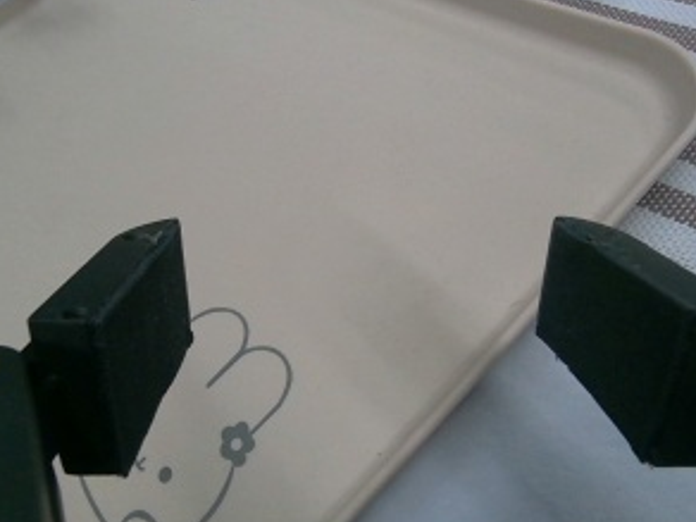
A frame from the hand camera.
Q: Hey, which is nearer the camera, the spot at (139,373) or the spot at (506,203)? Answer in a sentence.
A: Of the spot at (139,373) and the spot at (506,203), the shallower in depth is the spot at (139,373).
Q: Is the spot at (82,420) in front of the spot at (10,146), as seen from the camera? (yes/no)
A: yes
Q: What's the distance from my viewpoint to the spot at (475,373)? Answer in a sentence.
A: Relative to the camera, the spot at (475,373) sits at a depth of 135 millimetres.
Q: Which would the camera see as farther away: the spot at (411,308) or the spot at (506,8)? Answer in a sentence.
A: As for the spot at (411,308) and the spot at (506,8), the farther away is the spot at (506,8).
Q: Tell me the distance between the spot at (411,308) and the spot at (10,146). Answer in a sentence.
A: In the real scene, the spot at (411,308) and the spot at (10,146) are separated by 226 millimetres, point to point.
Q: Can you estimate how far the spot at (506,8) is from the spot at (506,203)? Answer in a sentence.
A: Between the spot at (506,203) and the spot at (506,8), the distance is 92 millimetres.
